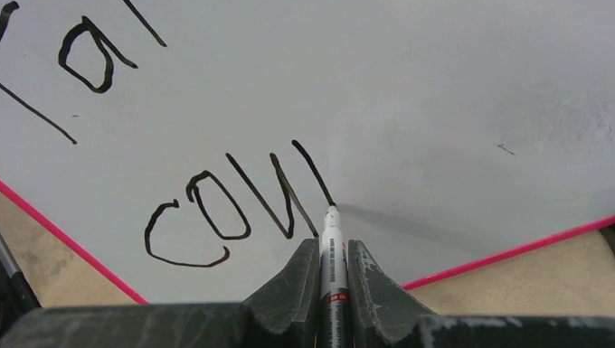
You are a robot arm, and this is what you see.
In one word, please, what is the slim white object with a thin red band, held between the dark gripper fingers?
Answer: Marker
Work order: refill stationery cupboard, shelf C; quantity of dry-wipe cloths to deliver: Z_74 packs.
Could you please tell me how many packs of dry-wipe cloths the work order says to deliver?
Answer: The work order says to deliver Z_74 packs.
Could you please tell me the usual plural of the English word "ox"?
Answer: It is "oxen".
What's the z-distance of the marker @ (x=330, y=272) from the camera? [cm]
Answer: Somewhere near 12 centimetres.
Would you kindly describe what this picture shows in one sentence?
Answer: A dark gripper holds a white marker against a pale board with a pink edge, on which black letters have been written.
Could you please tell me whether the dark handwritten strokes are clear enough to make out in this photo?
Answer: Yes, the dark strokes stand out clearly against the pale surface.
